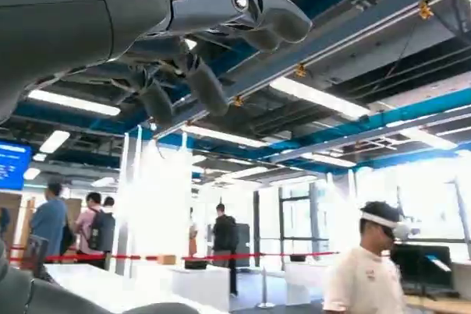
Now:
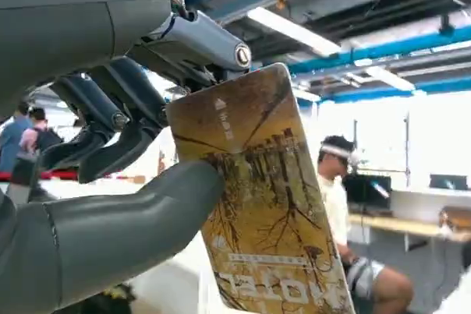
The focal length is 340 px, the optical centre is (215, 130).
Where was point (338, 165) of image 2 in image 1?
[383, 237]
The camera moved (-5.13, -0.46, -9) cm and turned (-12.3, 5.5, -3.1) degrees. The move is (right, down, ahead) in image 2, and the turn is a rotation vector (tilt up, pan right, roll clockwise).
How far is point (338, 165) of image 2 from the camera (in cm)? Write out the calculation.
Match in image 1: (383, 237)
Lens distortion: small
Without the rotation = (383, 237) rotated by (12.3, -5.5, 3.1) degrees = (334, 165)
Disparity in x = 334 - 338 = -4 px, too small to triangulate
Depth ~ 218.2 cm
